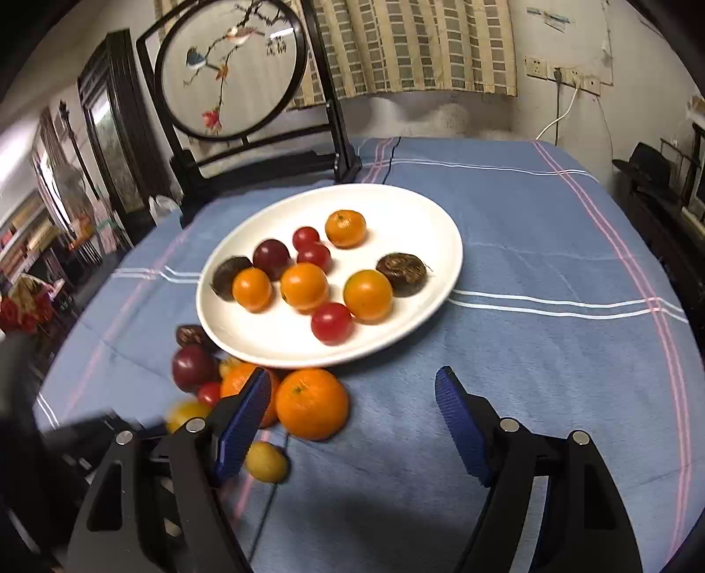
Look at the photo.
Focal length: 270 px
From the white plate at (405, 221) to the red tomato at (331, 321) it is 15.5 cm.
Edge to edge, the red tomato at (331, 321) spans 3.0 cm.
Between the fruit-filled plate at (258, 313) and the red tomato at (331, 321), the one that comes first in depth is the red tomato.
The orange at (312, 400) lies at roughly 14.3 cm from the camera.
